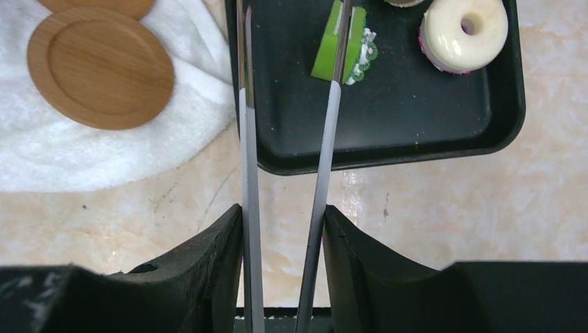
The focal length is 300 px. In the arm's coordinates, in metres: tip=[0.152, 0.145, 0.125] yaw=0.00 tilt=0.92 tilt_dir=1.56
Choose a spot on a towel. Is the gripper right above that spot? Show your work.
Towel: pixel (62, 156)
Going straight down, the gripper lands at: (286, 197)
Offset right in the image: about -0.166 m
Offset up in the image: about 0.031 m
Image right, in the arm's axes = (cos(yaw), sin(yaw)) = (cos(0.00), sin(0.00)) = (1.000, 0.000)
Image up, in the arm's axes = (-sin(yaw), cos(yaw)) = (0.000, 1.000)
Move = offset right * image right + offset up * image up = -0.166 * (1.000, 0.000) + 0.031 * (0.000, 1.000) = (-0.166, 0.031) m
Goal = tip + move = (0.152, 0.145) + (-0.166, 0.031) = (-0.014, 0.176) m
Length of the move = sqrt((-0.166)^2 + 0.031^2) = 0.169 m
Lined up (within 0.02 m)? 0.169 >= 0.02, so no
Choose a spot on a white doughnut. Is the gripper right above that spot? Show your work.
White doughnut: pixel (464, 26)
Going straight down, the gripper lands at: (286, 197)
Offset right in the image: about 0.145 m
Offset up in the image: about 0.142 m
Image right, in the arm's axes = (cos(yaw), sin(yaw)) = (cos(0.00), sin(0.00)) = (1.000, 0.000)
Image up, in the arm's axes = (-sin(yaw), cos(yaw)) = (0.000, 1.000)
Move = offset right * image right + offset up * image up = 0.145 * (1.000, 0.000) + 0.142 * (0.000, 1.000) = (0.145, 0.142) m
Goal = tip + move = (0.152, 0.145) + (0.145, 0.142) = (0.297, 0.287) m
Length of the move = sqrt(0.145^2 + 0.142^2) = 0.203 m
Lined up (within 0.02 m)? 0.203 >= 0.02, so no
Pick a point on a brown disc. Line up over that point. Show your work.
Brown disc: pixel (100, 69)
Going straight down, the gripper lands at: (286, 197)
Offset right in the image: about -0.134 m
Offset up in the image: about 0.093 m
Image right, in the arm's axes = (cos(yaw), sin(yaw)) = (cos(0.00), sin(0.00)) = (1.000, 0.000)
Image up, in the arm's axes = (-sin(yaw), cos(yaw)) = (0.000, 1.000)
Move = offset right * image right + offset up * image up = -0.134 * (1.000, 0.000) + 0.093 * (0.000, 1.000) = (-0.134, 0.093) m
Goal = tip + move = (0.152, 0.145) + (-0.134, 0.093) = (0.018, 0.238) m
Length of the move = sqrt((-0.134)^2 + 0.093^2) = 0.163 m
Lined up before moving (within 0.02 m)? 0.163 >= 0.02, so no
